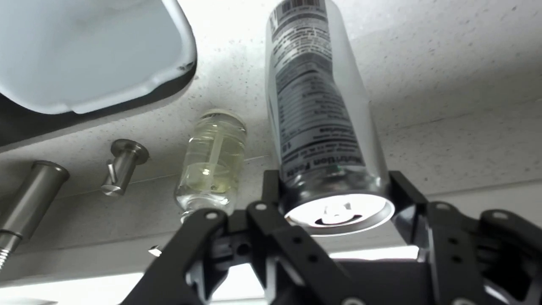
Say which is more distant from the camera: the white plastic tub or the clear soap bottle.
the white plastic tub
